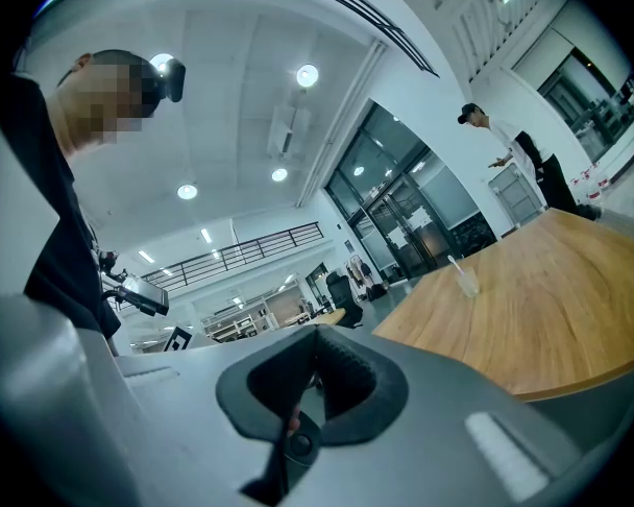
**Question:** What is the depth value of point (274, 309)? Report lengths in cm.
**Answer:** 557.1 cm.

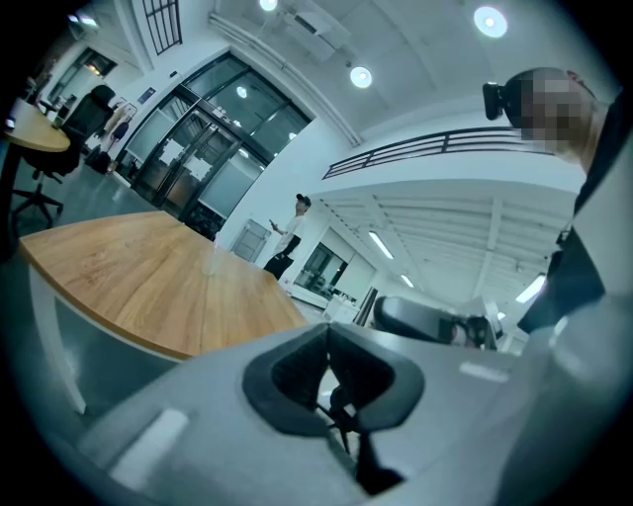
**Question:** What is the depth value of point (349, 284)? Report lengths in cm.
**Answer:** 522.9 cm.

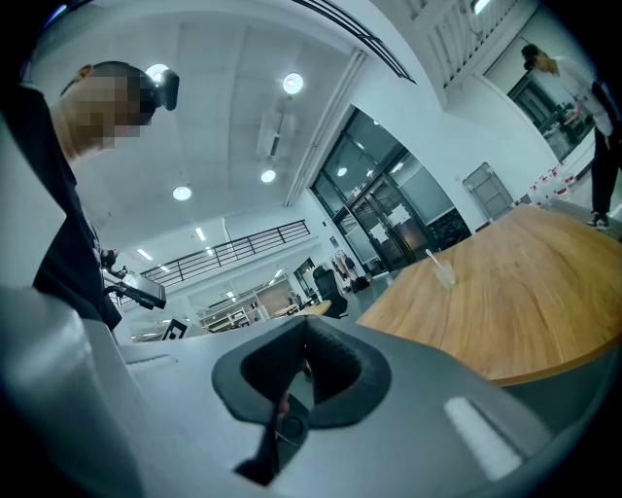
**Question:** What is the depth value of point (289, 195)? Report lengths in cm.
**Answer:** 559.1 cm.

